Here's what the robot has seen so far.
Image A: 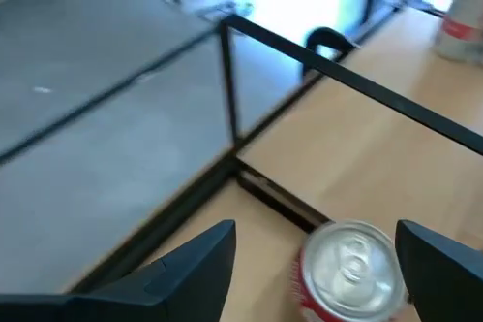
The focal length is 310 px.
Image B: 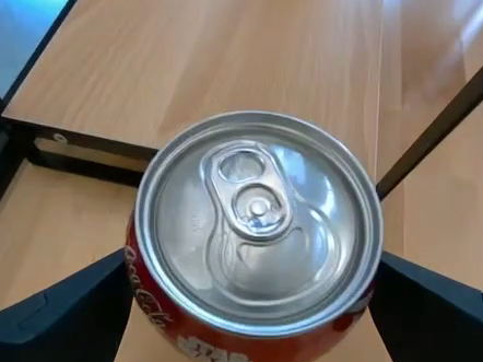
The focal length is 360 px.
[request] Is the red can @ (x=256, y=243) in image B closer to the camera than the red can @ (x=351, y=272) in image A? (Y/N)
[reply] Y
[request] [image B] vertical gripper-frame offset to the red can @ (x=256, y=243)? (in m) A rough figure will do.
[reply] 0.02 up
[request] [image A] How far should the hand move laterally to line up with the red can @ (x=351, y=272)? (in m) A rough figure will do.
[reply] 0.02 to the right
